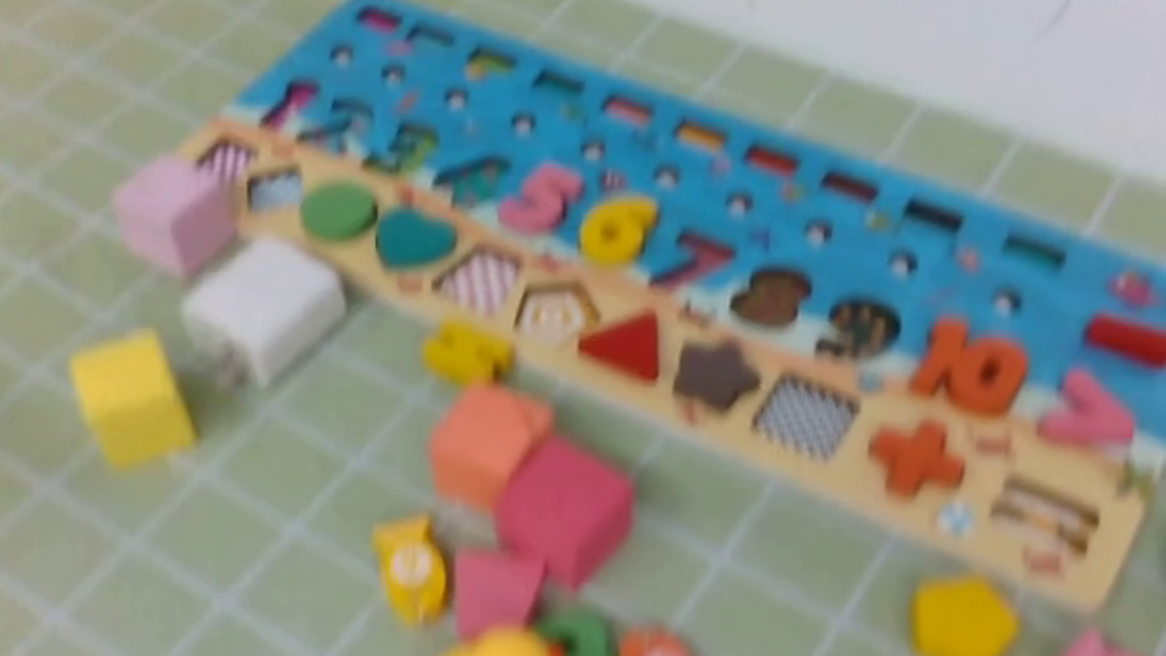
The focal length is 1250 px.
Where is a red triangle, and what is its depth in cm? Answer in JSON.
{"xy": [623, 345], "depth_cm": 50.6}
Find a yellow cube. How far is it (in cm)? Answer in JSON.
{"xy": [131, 401], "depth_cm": 47.3}
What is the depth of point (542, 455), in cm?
44.9
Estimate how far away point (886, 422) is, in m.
0.480
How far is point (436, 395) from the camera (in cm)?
50.3
